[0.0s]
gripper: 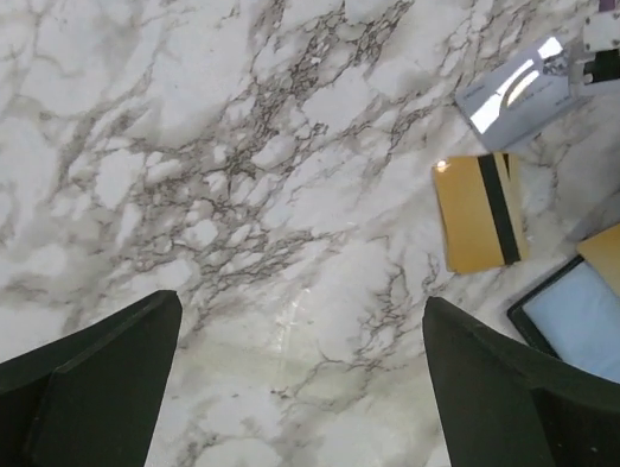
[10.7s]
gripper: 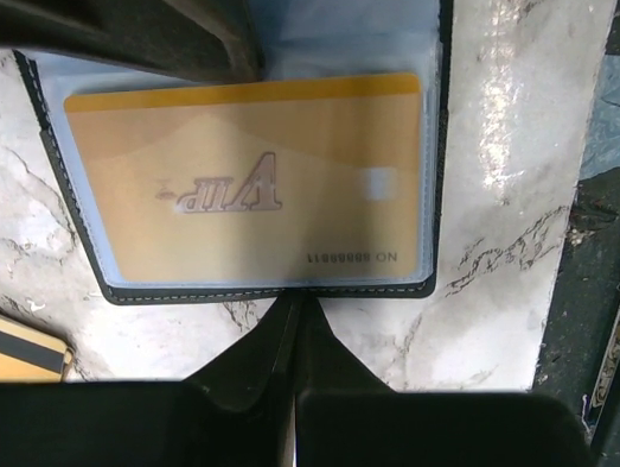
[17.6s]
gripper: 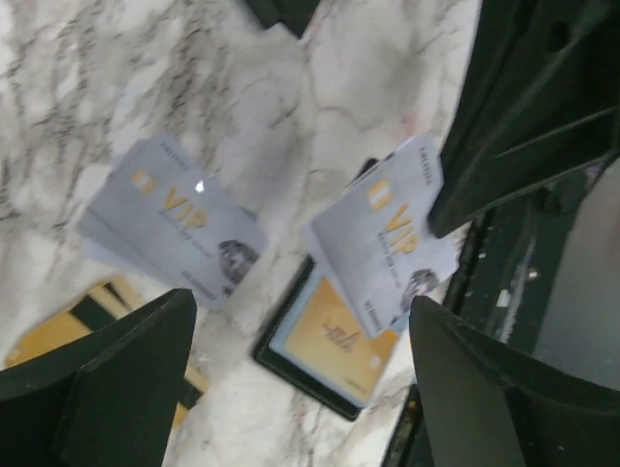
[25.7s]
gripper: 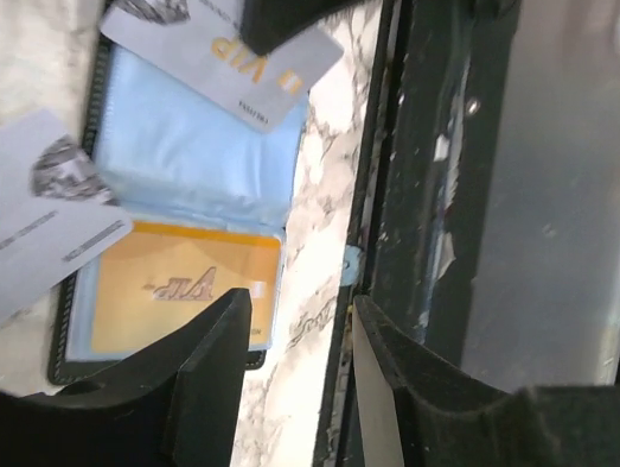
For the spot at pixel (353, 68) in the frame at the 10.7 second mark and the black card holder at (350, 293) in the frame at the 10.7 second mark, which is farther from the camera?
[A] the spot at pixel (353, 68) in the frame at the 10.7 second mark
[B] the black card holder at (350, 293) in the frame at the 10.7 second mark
[B]
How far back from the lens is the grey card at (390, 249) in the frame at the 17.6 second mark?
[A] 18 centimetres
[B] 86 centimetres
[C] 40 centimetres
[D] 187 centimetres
[A]
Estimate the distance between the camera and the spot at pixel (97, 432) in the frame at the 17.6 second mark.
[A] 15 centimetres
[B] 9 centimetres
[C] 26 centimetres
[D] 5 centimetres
[B]
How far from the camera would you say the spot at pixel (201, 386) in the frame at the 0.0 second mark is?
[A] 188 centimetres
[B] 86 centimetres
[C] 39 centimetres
[C]
